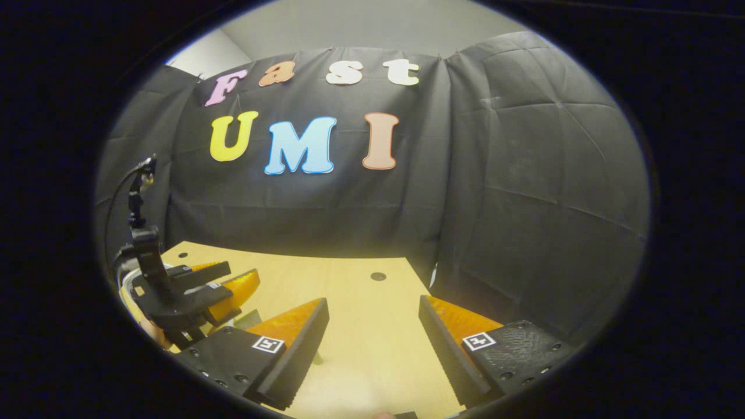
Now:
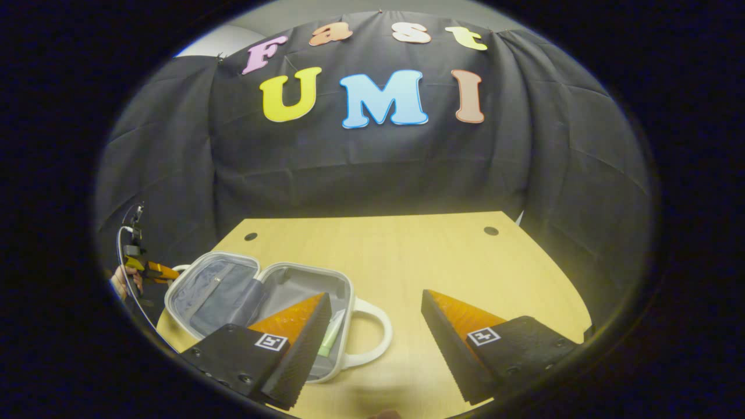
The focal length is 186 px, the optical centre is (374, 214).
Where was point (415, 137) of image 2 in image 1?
[321, 185]
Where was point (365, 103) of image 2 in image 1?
[283, 151]
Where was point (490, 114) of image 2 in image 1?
[405, 157]
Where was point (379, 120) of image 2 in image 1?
[292, 168]
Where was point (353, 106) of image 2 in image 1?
[274, 153]
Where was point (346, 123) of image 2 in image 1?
[267, 169]
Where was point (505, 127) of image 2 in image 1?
[419, 171]
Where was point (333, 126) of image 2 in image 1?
[258, 170]
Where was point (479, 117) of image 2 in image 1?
[389, 163]
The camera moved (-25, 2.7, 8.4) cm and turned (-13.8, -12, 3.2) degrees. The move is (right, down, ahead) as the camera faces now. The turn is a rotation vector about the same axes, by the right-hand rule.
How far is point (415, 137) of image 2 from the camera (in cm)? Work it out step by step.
Match in image 1: (321, 185)
Lens distortion: too large to triangulate
Depth by eye: about 68.7 cm
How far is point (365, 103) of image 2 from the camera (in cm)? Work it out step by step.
Match in image 1: (283, 151)
Lens distortion: too large to triangulate
Depth by eye: about 63.9 cm
